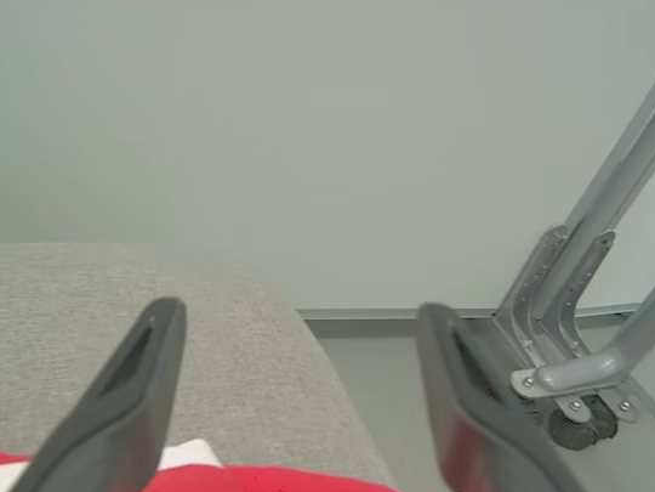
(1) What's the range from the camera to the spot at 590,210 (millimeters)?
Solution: 850mm
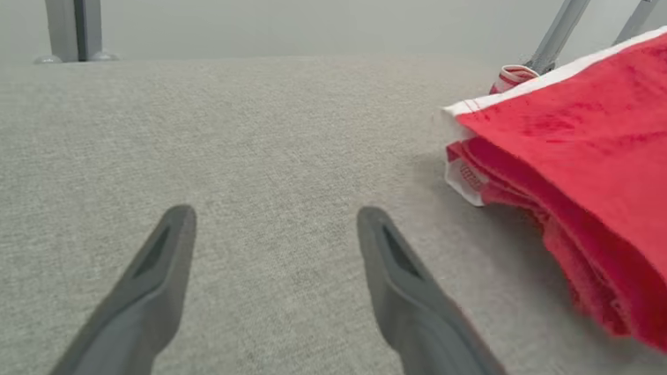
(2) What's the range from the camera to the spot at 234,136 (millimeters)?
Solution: 243mm
